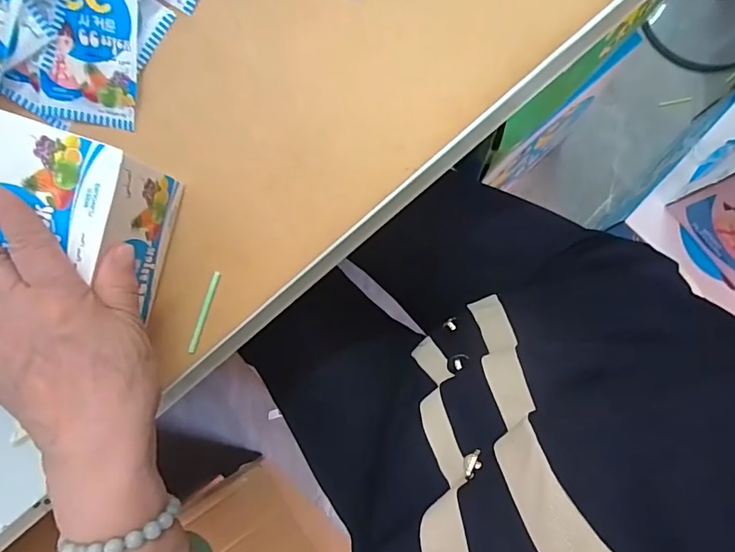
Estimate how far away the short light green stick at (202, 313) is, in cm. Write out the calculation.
Endpoints: (218, 271), (190, 354)
Physical span ~ 6.2 cm
Span in pixels = sqrt((218 - 190)**2 + (354 - 271)**2) = 88 px
Focal length ~ 480 px
Depth = focal length * physical span / span in pixels = 480 * 6.2 / 88 = 33.8 cm
